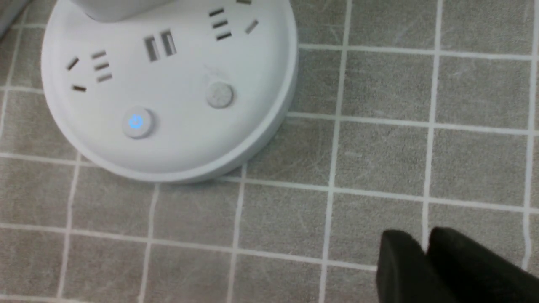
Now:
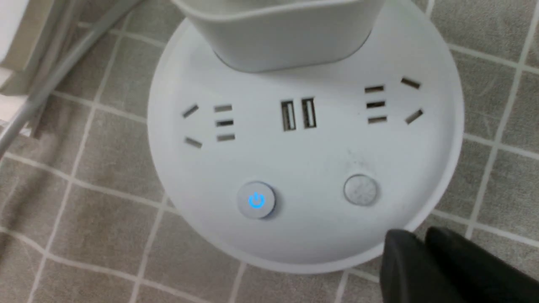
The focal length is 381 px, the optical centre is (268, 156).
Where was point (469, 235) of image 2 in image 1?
[337, 128]
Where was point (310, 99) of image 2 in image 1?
[168, 32]
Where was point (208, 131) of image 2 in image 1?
[89, 75]
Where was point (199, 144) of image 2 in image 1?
[84, 89]
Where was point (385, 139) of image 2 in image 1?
[232, 50]
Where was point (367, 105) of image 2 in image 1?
[213, 26]
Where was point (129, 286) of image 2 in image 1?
[61, 238]
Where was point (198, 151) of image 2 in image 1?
[84, 94]
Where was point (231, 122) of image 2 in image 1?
[107, 64]
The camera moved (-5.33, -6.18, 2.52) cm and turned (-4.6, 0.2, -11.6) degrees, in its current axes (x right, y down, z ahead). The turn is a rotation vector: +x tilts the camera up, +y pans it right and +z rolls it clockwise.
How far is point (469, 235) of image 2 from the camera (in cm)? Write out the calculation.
Match in image 1: (337, 128)
Lens distortion: small
Without the rotation = (337, 128) rotated by (4.6, -0.2, 11.6) degrees = (344, 112)
Parallax in x = 344 - 469 = -125 px
Pixels from centre = 344 - 268 = 76 px
Depth = (focal length * move right - pixels from centre * move ahead) / parallax = (381 * (-5.33) - 76 * 2.52) / (-125) = (-2030.73 - 191.52) / (-125) = -2222.25 / (-125) = 17.8 cm
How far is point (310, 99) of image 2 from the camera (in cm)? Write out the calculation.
Match in image 1: (168, 32)
Lens distortion: small
Without the rotation = (168, 32) rotated by (4.6, -0.2, 11.6) degrees = (194, -21)
Parallax in y = -21 - 99 = -120 px
Pixels from centre = -21 - 156 = -177 px
Depth = (focal length * move down - pixels from centre * move ahead) / parallax = (381 * (-6.18) - (-177) * 2.52) / (-120) = (-2354.58 - (-446.04)) / (-120) = -1908.54 / (-120) = 15.9 cm
